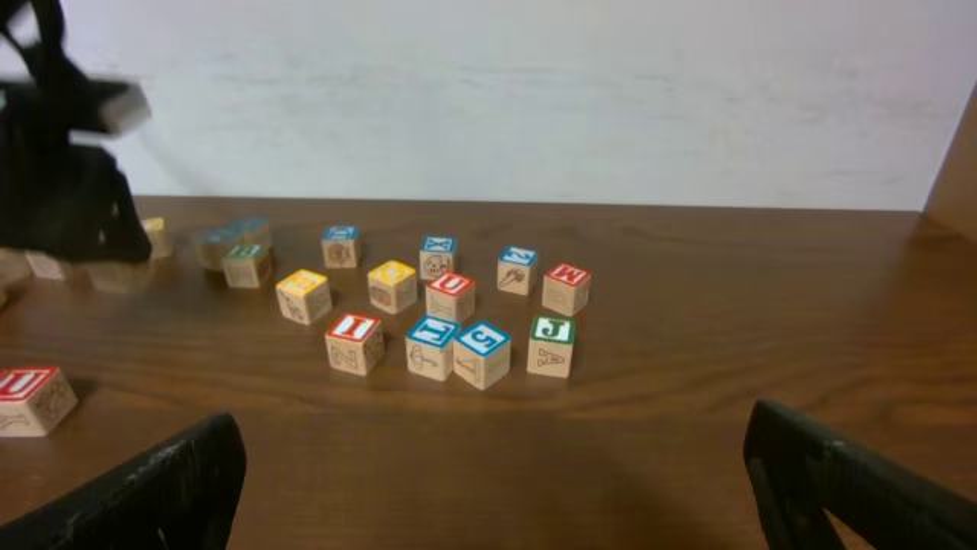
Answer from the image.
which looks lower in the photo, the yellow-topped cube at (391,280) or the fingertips the fingertips
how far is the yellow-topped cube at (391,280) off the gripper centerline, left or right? left by 7.6 centimetres
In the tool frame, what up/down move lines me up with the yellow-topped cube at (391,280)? down by 10.0 centimetres
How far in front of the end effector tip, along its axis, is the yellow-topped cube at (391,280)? 28.9 centimetres
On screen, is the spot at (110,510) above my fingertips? no
